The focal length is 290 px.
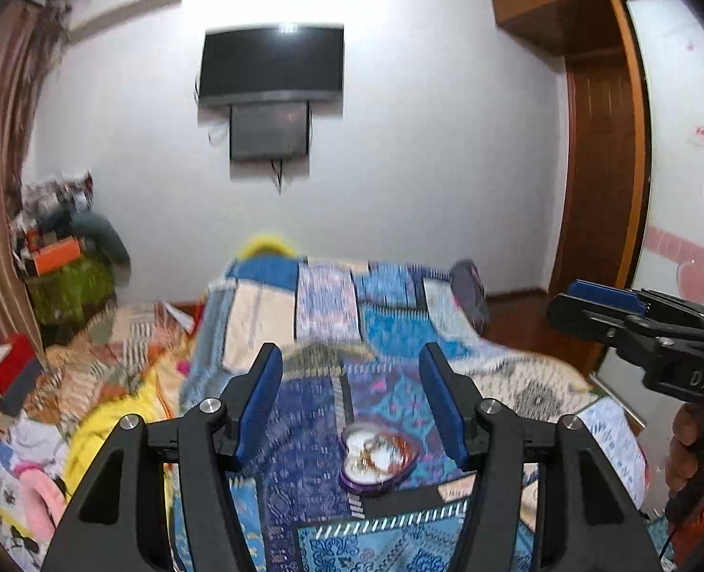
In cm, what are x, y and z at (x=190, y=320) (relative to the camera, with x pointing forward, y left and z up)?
(91.2, 56.6, -12.7)

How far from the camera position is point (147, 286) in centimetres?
145.7

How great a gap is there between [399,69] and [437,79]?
0.807 feet

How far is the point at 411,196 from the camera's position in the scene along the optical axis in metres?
1.604

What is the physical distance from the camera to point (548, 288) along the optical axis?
203.6 centimetres

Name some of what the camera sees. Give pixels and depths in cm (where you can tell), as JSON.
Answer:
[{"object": "wooden door", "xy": [603, 197]}, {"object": "yellow blanket", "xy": [109, 423]}, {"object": "wall-mounted TV", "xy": [272, 62], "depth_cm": 109.3}, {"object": "purple heart-shaped box", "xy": [351, 485], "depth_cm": 27.9}, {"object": "red bead string", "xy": [402, 453]}, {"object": "patchwork bedspread", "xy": [303, 445], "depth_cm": 34.7}]

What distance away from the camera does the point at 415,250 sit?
68.71 inches

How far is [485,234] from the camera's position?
71.29 inches

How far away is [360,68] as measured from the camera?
1.252 meters

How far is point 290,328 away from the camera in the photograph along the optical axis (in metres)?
0.727

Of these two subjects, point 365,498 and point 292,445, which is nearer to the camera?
point 365,498

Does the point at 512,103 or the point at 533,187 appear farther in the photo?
the point at 533,187

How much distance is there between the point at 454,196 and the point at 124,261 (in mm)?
2023

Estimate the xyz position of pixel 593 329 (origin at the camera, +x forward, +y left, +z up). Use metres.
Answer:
(0.104, -0.116, -0.022)

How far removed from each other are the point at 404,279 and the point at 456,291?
2.857ft

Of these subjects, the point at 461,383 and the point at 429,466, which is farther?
the point at 429,466

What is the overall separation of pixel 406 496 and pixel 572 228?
2.253m

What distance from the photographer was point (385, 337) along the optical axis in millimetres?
750
